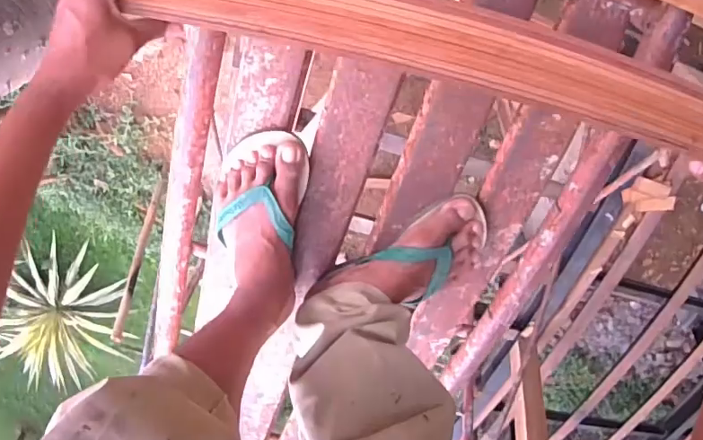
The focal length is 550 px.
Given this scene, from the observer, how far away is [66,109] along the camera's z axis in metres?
0.357

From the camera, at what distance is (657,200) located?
6.317 ft

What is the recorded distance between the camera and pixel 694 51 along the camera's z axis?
6.586ft

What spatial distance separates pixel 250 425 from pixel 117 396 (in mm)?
588

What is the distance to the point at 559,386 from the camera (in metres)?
3.224

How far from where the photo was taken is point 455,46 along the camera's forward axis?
0.398m

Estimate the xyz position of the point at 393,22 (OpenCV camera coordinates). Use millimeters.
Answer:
(33, -145, 389)

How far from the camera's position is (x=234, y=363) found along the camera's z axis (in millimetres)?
551

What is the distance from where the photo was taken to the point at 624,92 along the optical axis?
0.397m

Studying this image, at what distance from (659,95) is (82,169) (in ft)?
9.552

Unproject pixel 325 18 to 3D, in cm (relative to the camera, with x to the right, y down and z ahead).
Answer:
(-1.8, -14.9, 39.3)

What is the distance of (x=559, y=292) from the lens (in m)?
2.237

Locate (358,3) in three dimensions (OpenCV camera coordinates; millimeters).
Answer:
(7, -157, 382)

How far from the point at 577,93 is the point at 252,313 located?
390mm

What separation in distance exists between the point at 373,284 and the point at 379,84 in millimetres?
216

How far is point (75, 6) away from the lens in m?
0.353

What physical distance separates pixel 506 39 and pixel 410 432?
0.335m

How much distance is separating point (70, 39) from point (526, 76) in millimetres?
348
